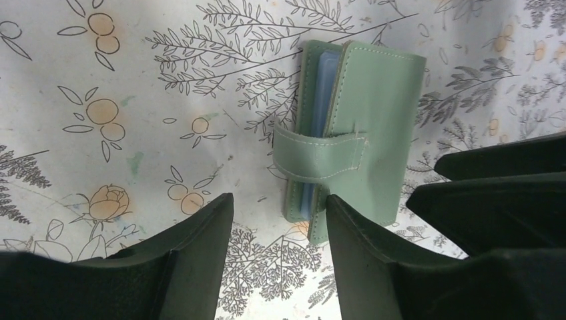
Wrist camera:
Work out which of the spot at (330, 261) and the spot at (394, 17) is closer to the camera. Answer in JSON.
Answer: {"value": "spot at (394, 17)"}
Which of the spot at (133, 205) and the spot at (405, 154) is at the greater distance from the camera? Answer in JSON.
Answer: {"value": "spot at (405, 154)"}
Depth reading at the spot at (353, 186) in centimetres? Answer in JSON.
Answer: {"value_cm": 15.5}
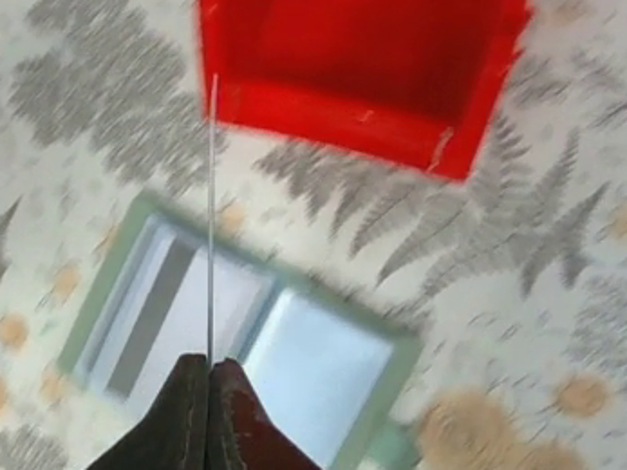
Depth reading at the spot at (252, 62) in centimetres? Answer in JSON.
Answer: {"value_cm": 37.2}
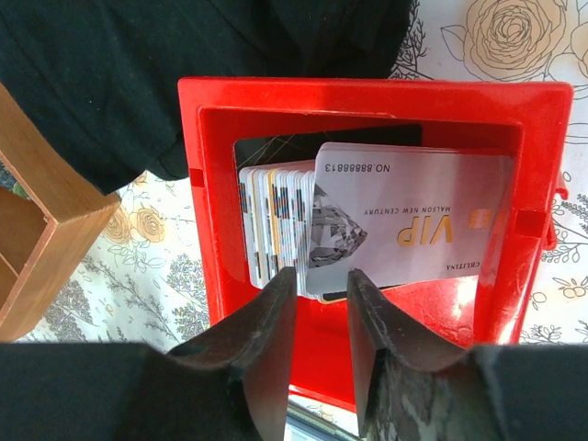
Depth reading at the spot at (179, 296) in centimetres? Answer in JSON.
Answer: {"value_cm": 30.7}
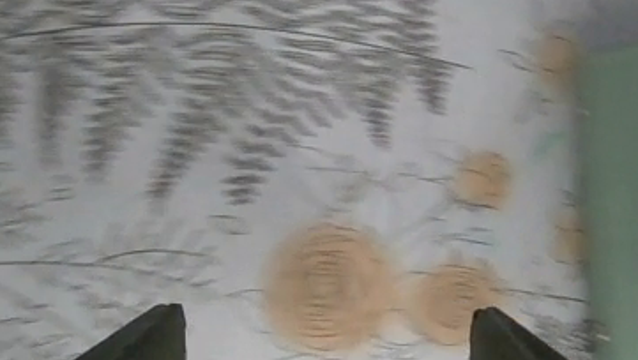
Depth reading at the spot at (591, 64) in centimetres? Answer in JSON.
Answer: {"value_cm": 21.9}
